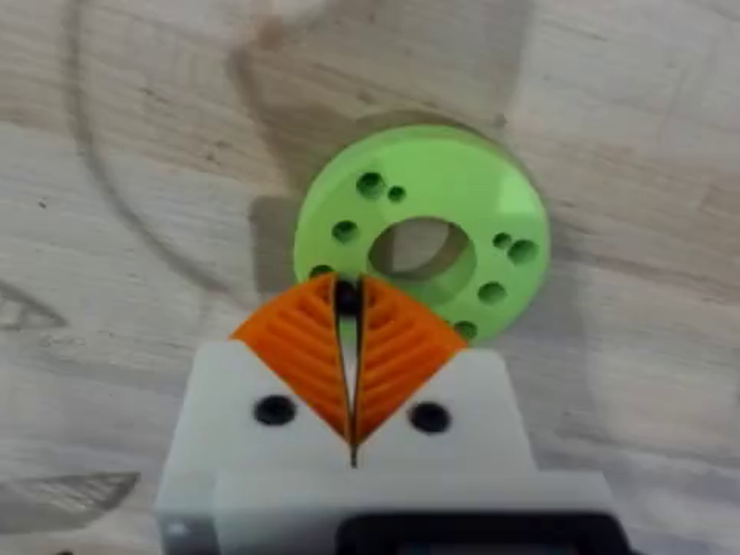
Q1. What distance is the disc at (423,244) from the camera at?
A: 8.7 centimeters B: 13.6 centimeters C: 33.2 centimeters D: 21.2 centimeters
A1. D

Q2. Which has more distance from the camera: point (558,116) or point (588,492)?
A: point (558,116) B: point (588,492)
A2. A

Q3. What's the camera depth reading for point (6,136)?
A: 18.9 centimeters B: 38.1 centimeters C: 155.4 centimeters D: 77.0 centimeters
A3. A

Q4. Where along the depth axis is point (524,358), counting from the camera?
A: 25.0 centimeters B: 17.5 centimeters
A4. A

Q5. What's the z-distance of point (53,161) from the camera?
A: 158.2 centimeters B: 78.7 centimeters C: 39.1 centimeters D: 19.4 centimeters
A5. D

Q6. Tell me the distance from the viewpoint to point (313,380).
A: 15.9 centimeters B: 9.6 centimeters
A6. A

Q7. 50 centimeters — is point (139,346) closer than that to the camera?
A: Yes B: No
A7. A

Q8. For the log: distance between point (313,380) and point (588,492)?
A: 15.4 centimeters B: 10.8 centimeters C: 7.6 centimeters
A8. C

